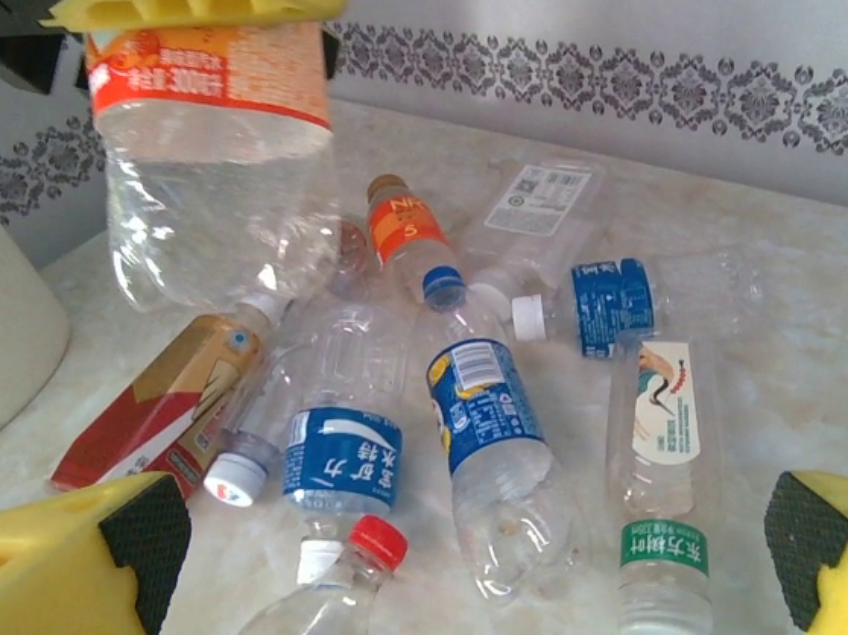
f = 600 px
Which way is the orange-labelled bottle at x=202, y=134 from the gripper, left or right?
A: right
B: left

B

How far does the arm still need to advance before the fingertips are even with the orange-labelled bottle at x=202, y=134?
A: 11.4 cm
B: 7.5 cm

B

Teleop check: in the wrist view, should I jog up or down to line up with the orange-labelled bottle at x=202, y=134, and how far?
A: down 4.1 cm
B: up 4.1 cm

B

